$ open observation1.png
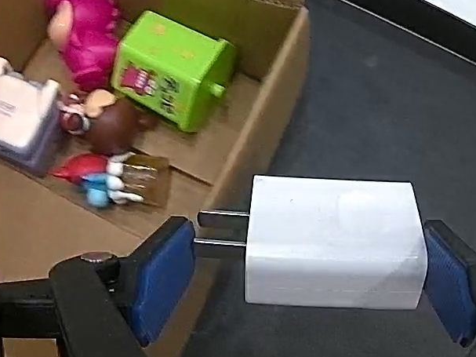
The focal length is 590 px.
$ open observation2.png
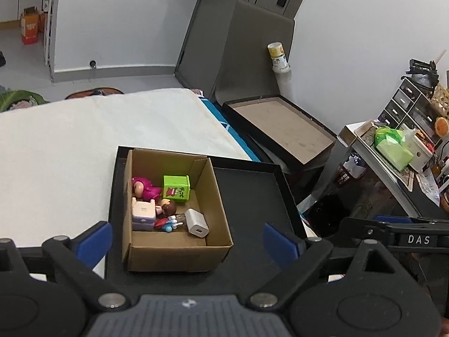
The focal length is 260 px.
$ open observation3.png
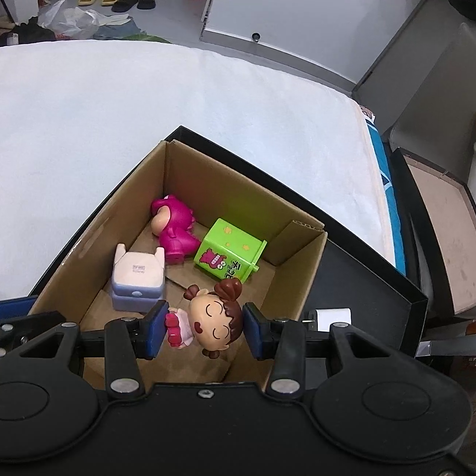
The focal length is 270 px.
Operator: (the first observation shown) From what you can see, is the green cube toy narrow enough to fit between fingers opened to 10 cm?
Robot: yes
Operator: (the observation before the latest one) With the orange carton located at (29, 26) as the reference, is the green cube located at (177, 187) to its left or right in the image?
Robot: right
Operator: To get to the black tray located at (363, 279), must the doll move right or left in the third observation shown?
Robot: right
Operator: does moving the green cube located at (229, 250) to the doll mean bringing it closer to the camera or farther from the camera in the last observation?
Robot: closer
